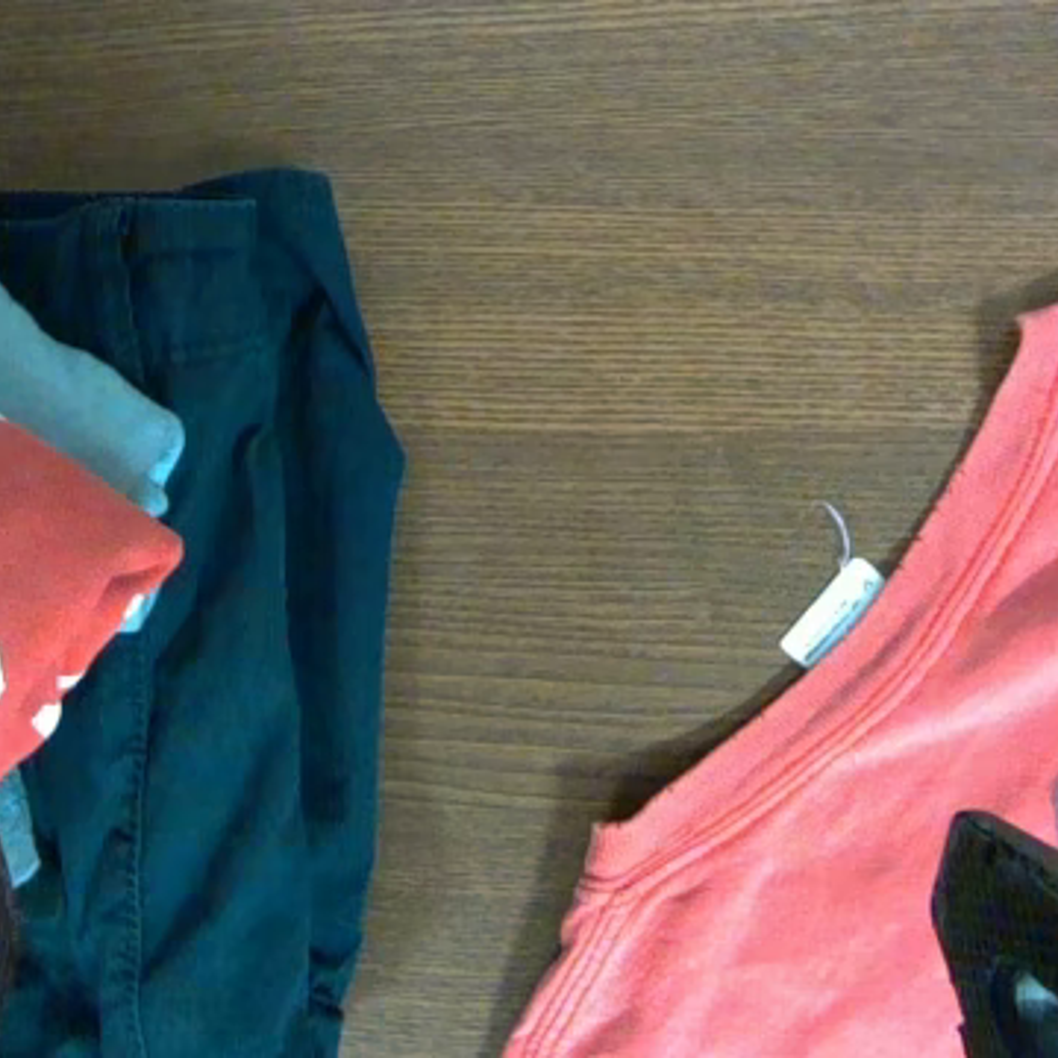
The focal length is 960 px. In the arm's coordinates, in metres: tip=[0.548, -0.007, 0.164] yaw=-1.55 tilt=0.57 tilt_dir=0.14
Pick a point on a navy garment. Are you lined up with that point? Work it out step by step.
Navy garment: pixel (201, 774)
Where the gripper would land: (526, 722)
Error right in the picture ≈ -0.078 m
Error up in the picture ≈ -0.010 m
Picture right, in the arm's axes = (cos(yaw), sin(yaw)) = (cos(-1.55), sin(-1.55)) = (0.021, -1.000)
Picture up, in the arm's axes = (-sin(yaw), cos(yaw)) = (1.000, 0.021)
Move = error right × picture right + error up × picture up = -0.078 × (0.021, -1.000) + (-0.010) × (1.000, 0.021) = (-0.012, 0.078) m
Goal = tip + move = (0.548, -0.007) + (-0.012, 0.078) = (0.536, 0.071) m
Distance to move = √((-0.012)² + 0.078²) = 0.079 m
Lined up (within 0.02 m)? 0.079 ≥ 0.02, so no
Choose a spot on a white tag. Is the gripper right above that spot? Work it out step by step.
White tag: pixel (841, 603)
Where the gripper would land: (526, 722)
Error right in the picture ≈ 0.087 m
Error up in the picture ≈ 0.033 m
Picture right, in the arm's axes = (cos(yaw), sin(yaw)) = (cos(-1.55), sin(-1.55)) = (0.021, -1.000)
Picture up, in the arm's axes = (-sin(yaw), cos(yaw)) = (1.000, 0.021)
Move = error right × picture right + error up × picture up = 0.087 × (0.021, -1.000) + 0.033 × (1.000, 0.021) = (0.035, -0.086) m
Goal = tip + move = (0.548, -0.007) + (0.035, -0.086) = (0.583, -0.093) m
Distance to move = √(0.035² + (-0.086)²) = 0.093 m
Lined up (within 0.02 m)? 0.093 ≥ 0.02, so no
